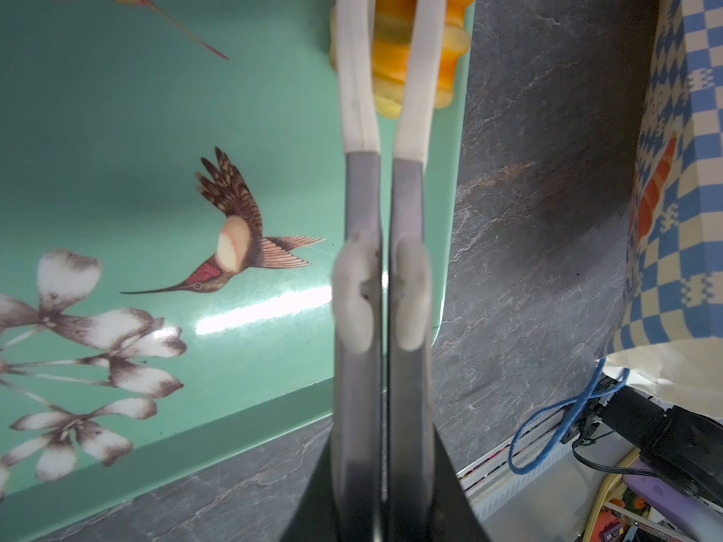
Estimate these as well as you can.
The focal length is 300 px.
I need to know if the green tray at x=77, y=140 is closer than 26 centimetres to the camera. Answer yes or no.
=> yes
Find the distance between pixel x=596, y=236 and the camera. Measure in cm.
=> 28.9 centimetres
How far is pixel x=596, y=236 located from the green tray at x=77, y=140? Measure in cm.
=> 37.6 centimetres
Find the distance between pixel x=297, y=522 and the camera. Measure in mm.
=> 63 millimetres
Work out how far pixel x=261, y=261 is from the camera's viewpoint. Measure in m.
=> 0.150 metres
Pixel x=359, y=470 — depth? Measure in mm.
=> 62 millimetres
